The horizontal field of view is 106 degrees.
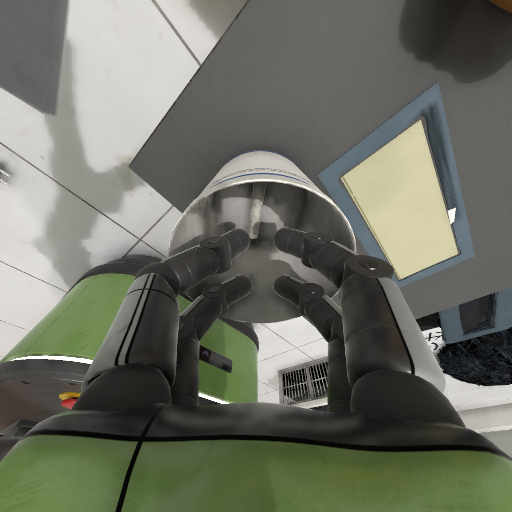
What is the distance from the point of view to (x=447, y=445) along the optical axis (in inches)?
1.04

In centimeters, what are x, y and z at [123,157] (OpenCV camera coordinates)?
(-21.0, -15.6, 30.4)

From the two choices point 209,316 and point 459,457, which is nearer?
point 459,457

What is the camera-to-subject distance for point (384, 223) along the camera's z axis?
216 mm

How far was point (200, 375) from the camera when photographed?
0.322 meters

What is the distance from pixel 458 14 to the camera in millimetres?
123

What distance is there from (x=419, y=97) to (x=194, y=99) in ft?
0.570

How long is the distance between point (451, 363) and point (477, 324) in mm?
384

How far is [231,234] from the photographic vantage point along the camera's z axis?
0.114 m

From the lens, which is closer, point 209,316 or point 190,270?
point 190,270

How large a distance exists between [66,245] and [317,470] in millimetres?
568

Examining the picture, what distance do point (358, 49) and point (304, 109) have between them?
4.6cm

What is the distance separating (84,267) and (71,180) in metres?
0.216

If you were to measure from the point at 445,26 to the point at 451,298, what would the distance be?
327 millimetres

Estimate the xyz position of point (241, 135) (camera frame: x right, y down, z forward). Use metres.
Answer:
(-0.012, -0.103, 0.164)

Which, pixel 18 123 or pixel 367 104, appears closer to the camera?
pixel 367 104

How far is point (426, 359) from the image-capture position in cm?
4.2

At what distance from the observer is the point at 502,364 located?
1.915ft

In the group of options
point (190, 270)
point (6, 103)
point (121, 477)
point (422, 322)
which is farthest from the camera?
point (422, 322)

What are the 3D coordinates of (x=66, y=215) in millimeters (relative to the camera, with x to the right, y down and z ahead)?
(-362, -77, 367)

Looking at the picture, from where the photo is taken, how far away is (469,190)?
193 millimetres

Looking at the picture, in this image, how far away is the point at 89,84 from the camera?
0.823 ft

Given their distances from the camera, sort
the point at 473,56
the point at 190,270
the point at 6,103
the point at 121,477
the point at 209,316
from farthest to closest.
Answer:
the point at 6,103 → the point at 473,56 → the point at 209,316 → the point at 190,270 → the point at 121,477
